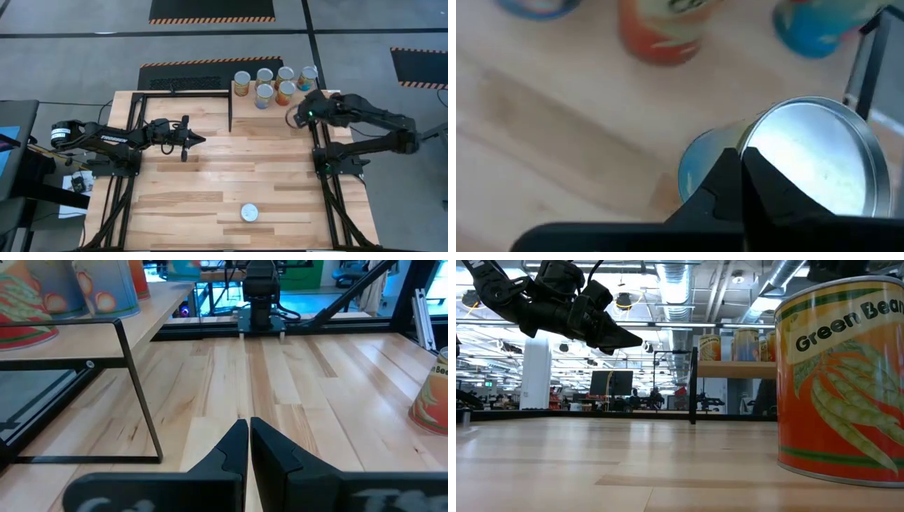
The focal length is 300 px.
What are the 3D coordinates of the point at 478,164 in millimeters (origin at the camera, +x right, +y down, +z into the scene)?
(-211, 40, 336)

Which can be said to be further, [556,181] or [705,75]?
[705,75]

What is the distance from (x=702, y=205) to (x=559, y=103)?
1.120 ft

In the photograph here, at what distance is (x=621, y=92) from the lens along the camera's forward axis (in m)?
0.386

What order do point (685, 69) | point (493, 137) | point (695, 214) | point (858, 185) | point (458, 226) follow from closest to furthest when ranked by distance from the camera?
point (695, 214), point (858, 185), point (458, 226), point (493, 137), point (685, 69)

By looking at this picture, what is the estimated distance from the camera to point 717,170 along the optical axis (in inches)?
3.32

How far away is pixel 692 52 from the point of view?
0.385 meters

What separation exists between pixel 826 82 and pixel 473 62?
47.3 centimetres

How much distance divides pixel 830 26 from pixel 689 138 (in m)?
0.230

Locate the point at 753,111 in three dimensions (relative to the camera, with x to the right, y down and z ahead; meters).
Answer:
(0.101, -0.020, 0.407)

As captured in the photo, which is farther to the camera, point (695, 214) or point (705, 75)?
point (705, 75)

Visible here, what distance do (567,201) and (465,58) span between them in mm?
211

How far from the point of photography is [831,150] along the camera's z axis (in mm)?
136

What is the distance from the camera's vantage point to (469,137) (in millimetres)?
343

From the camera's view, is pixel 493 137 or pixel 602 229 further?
pixel 493 137

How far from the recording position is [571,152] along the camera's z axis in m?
0.353

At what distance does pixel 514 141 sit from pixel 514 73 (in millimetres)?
84

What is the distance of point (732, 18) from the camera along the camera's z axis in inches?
17.75

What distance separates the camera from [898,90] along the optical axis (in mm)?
1499

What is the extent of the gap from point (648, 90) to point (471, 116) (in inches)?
7.80

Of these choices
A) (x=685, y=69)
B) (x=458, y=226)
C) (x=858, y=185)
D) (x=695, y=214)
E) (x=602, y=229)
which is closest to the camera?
(x=602, y=229)

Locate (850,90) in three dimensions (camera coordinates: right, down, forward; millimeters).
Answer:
(261, -53, 439)

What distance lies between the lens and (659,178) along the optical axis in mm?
359
